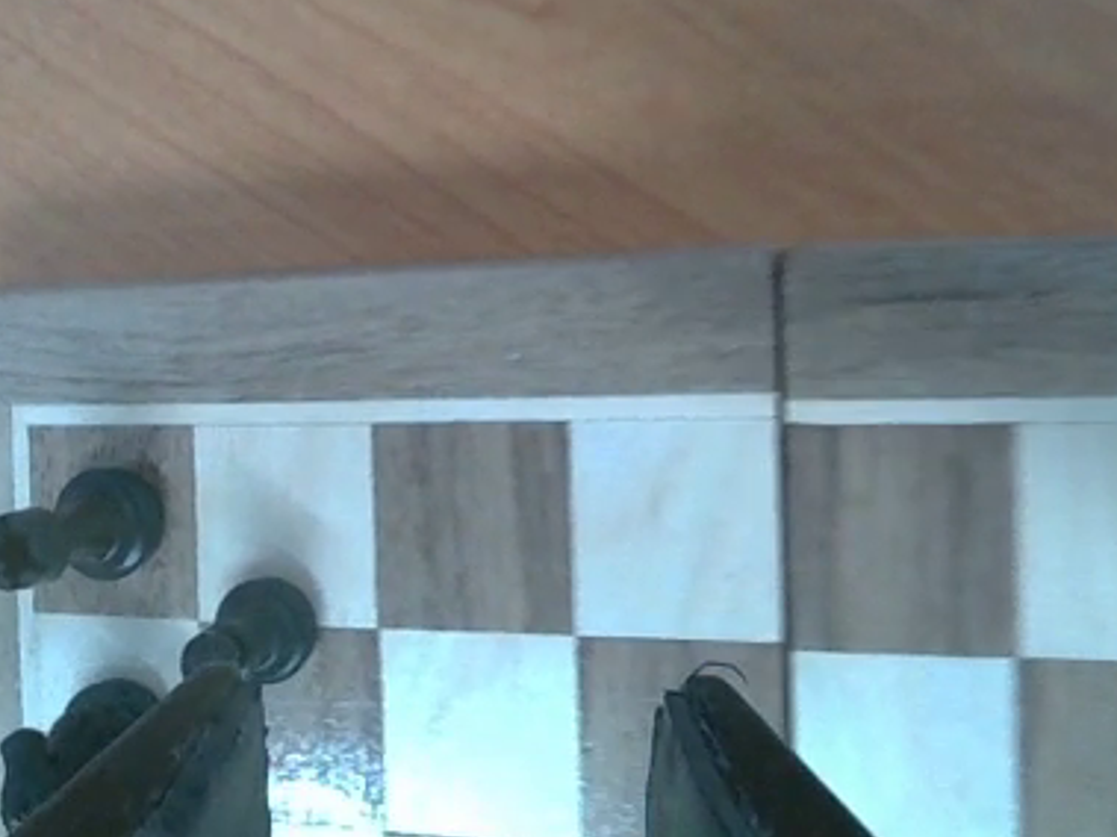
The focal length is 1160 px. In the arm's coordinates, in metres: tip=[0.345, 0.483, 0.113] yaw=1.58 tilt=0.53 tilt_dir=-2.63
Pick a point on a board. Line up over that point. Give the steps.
Board: pixel (1027, 579)
Spot straight below the gripper: (605, 572)
Error right in the picture ≈ 0.055 m
Error up in the picture ≈ 0.002 m
Picture right, in the arm's axes = (cos(yaw), sin(yaw)) = (cos(1.58), sin(1.58)) = (-0.009, 1.000)
Picture up, in the arm's axes = (-sin(yaw), cos(yaw)) = (-1.000, -0.009)
Move = error right × picture right + error up × picture up = 0.055 × (-0.009, 1.000) + 0.002 × (-1.000, -0.009) = (-0.002, 0.055) m
Goal = tip + move = (0.345, 0.483) + (-0.002, 0.055) = (0.343, 0.538) m
Length of the move = √((-0.002)² + 0.055²) = 0.055 m
Lined up already (within 0.02 m)? 0.055 ≥ 0.02, so no
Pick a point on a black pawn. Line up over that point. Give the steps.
Black pawn: pixel (260, 632)
Spot straight below the gripper: (605, 572)
Error right in the picture ≈ -0.048 m
Error up in the picture ≈ -0.010 m
Picture right, in the arm's axes = (cos(yaw), sin(yaw)) = (cos(1.58), sin(1.58)) = (-0.009, 1.000)
Picture up, in the arm's axes = (-sin(yaw), cos(yaw)) = (-1.000, -0.009)
Move = error right × picture right + error up × picture up = -0.048 × (-0.009, 1.000) + (-0.010) × (-1.000, -0.009) = (0.010, -0.048) m
Goal = tip + move = (0.345, 0.483) + (0.010, -0.048) = (0.355, 0.435) m
Length of the move = √(0.010² + (-0.048)²) = 0.049 m
Lined up already (within 0.02 m)? 0.049 ≥ 0.02, so no
